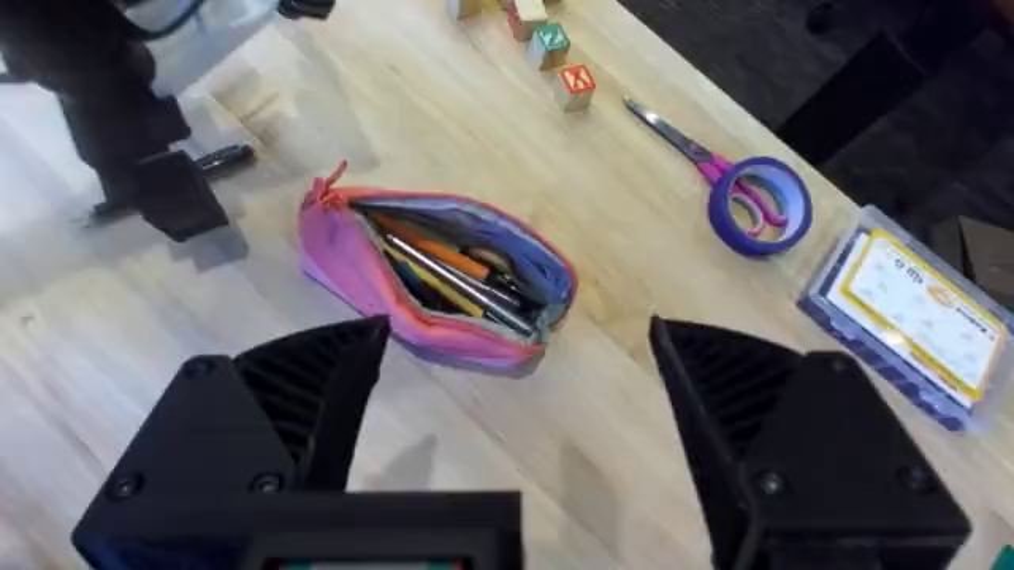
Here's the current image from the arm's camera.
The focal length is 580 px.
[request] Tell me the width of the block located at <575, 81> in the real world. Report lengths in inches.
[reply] 1.5in
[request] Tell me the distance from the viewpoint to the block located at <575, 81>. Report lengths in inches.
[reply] 22.4in
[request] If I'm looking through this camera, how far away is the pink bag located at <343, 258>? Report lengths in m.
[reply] 0.440m
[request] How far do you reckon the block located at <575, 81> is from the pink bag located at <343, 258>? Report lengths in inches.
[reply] 11.5in
